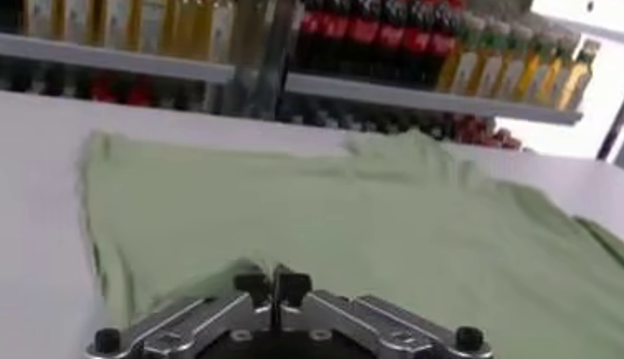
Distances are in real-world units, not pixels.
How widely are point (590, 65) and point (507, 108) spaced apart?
0.872 ft

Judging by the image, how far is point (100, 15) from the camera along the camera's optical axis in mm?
1021

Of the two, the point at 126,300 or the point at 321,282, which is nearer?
the point at 126,300

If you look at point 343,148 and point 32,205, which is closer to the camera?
point 32,205

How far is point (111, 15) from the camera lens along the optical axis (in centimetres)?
101.7

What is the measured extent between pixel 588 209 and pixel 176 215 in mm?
562

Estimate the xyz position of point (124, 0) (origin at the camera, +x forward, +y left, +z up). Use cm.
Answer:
(101.6, 36.6, 35.0)

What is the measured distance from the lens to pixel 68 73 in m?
1.195

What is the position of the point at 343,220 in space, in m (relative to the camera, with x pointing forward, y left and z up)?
(0.537, -0.028, -0.039)

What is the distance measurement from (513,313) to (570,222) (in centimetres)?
22.8

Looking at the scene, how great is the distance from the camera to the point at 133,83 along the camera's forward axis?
1220 millimetres

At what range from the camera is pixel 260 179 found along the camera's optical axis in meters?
0.560

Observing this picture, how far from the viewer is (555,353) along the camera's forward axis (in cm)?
44.7

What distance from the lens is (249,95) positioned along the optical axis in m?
1.101

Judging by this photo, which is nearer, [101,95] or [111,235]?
[111,235]

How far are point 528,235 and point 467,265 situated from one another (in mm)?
129

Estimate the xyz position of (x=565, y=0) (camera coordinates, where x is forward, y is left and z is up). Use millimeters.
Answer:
(1774, -775, 555)

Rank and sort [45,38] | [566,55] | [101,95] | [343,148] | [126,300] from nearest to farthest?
1. [126,300]
2. [343,148]
3. [45,38]
4. [101,95]
5. [566,55]

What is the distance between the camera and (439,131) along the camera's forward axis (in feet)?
5.179

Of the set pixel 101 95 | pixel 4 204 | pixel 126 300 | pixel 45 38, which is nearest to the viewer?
pixel 126 300

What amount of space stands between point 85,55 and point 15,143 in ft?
1.894

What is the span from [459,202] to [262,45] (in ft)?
1.853

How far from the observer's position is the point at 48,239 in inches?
15.43
